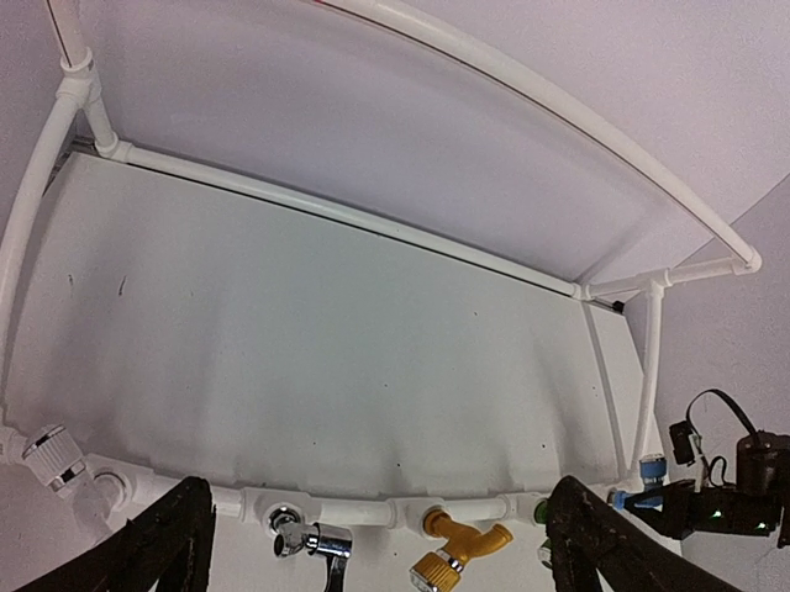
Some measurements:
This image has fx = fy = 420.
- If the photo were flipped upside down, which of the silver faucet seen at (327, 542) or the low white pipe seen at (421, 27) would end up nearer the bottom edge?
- The low white pipe.
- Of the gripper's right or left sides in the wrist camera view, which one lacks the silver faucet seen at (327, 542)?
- Right.
